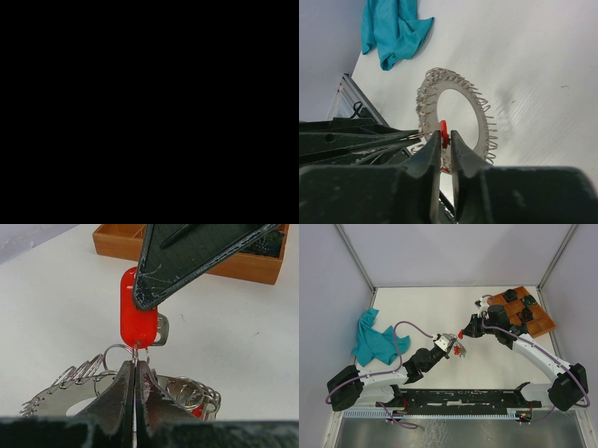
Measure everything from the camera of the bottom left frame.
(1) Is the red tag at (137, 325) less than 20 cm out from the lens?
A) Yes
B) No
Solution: A)
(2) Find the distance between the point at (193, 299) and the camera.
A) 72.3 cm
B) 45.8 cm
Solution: B)
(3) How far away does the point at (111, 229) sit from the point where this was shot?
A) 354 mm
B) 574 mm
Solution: B)
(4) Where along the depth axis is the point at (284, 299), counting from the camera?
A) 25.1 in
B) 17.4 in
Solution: B)
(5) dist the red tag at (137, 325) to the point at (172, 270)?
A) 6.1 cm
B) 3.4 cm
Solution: B)
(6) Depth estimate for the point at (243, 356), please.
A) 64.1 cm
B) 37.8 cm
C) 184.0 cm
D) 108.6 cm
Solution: B)
